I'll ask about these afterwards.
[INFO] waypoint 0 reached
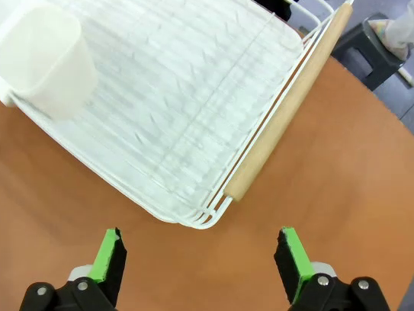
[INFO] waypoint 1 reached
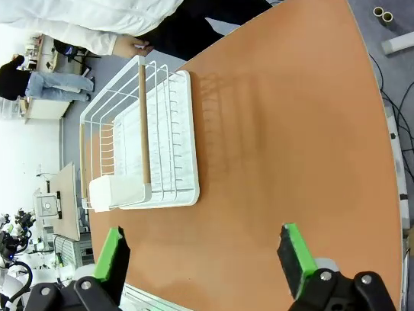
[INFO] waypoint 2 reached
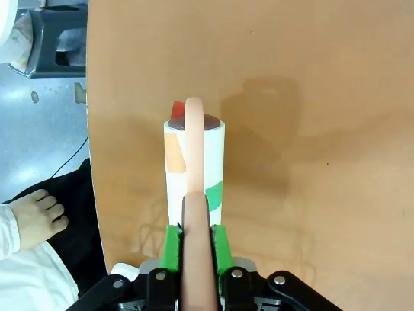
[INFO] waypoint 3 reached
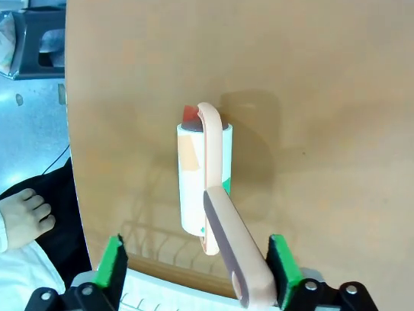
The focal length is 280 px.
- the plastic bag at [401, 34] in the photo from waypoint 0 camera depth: 33 in
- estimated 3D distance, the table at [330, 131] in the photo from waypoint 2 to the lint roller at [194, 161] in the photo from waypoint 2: 5 in
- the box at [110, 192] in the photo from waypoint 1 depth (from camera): 24 in
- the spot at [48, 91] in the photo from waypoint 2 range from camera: 51 in
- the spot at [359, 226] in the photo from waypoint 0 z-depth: 13 in
